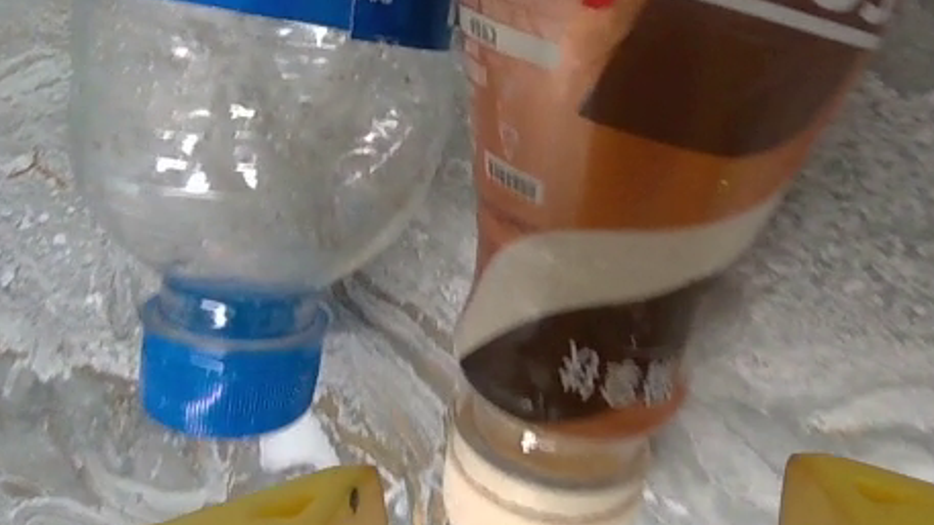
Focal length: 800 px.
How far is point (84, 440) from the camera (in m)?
0.197
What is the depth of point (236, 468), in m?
0.179
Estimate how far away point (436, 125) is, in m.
0.131
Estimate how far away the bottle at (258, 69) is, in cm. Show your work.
True span ≈ 5.5 cm
Edges: (75, 58), (450, 82)
Span in pixels = √((450 − 75)² + (82 − 58)²) = 376 px
Depth = focal length × true span / span in pixels = 800 × 5.5 / 376 = 11.7 cm
